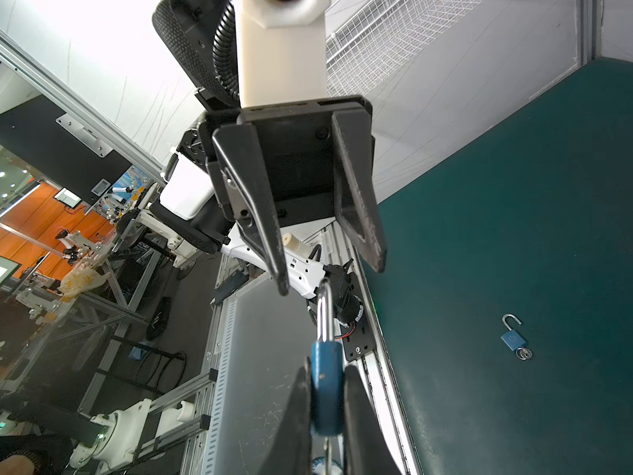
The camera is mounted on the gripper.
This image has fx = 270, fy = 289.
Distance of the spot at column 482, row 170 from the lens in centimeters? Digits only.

62.9

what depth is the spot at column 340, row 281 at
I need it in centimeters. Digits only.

55.2

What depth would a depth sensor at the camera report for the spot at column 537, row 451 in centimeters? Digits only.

33.8

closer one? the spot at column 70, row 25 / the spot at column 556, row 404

spot at column 556, row 404

